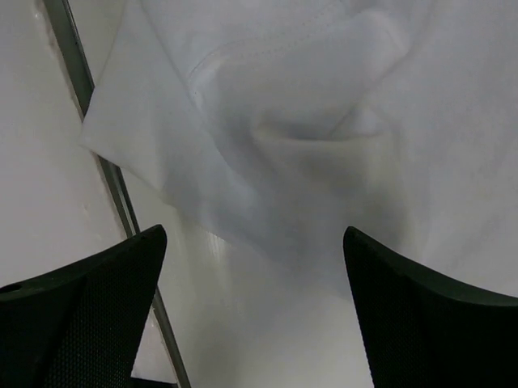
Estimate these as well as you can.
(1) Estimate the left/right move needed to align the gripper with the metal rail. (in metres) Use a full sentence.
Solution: To line the gripper up with the metal rail, it needs to move 0.108 m left.
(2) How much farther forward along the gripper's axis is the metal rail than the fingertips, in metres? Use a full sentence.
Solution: Ignoring sideways offset, the metal rail is ahead of the fingertips along the gripper's axis by 0.103 m.
